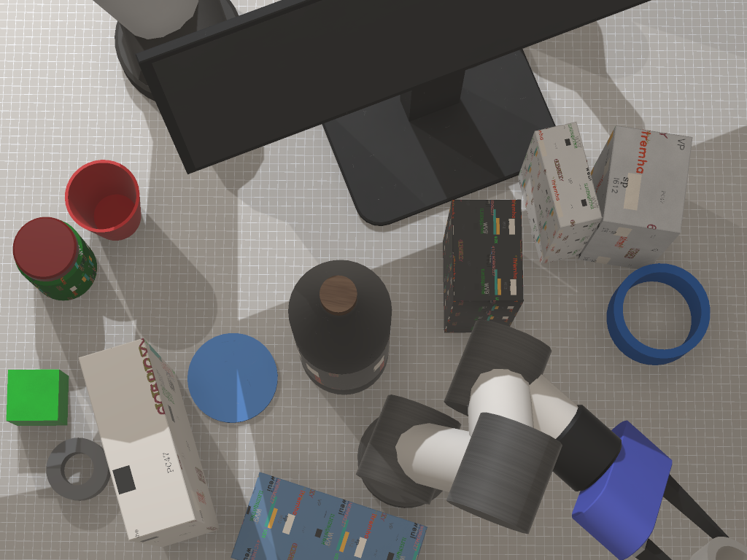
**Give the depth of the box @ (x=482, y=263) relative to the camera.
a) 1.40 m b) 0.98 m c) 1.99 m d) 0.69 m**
a

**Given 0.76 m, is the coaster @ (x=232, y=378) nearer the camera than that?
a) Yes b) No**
b

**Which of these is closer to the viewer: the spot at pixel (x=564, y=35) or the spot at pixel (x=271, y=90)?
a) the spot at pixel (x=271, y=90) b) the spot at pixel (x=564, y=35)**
a

